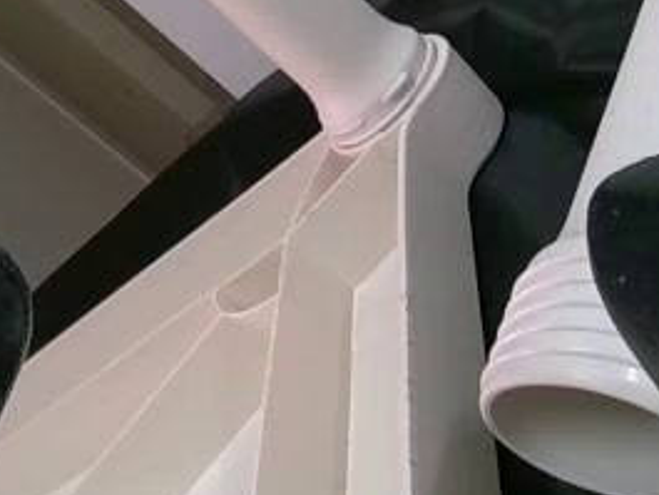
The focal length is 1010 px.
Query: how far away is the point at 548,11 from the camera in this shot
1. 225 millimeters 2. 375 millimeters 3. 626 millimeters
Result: 2
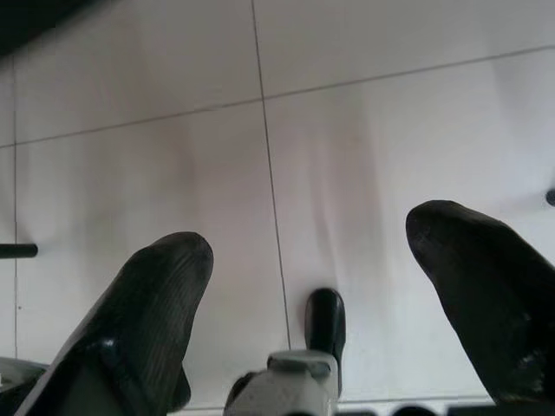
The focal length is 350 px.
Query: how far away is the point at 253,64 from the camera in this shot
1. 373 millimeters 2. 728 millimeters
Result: 2
